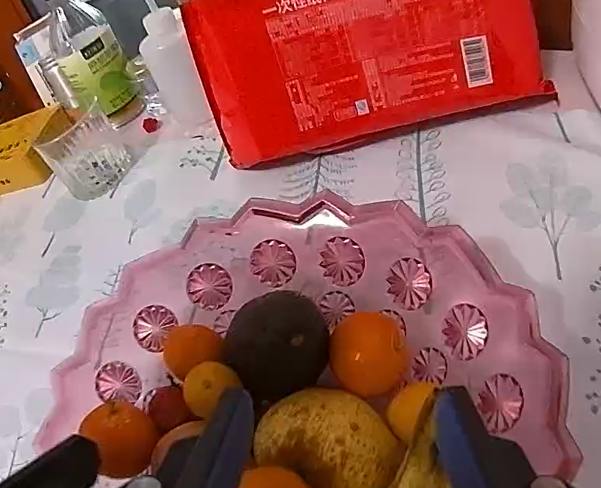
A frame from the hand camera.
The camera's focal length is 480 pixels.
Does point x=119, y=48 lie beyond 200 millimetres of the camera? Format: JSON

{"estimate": true}

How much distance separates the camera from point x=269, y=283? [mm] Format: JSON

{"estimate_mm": 292}

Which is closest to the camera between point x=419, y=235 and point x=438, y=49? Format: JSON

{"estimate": "point x=419, y=235"}

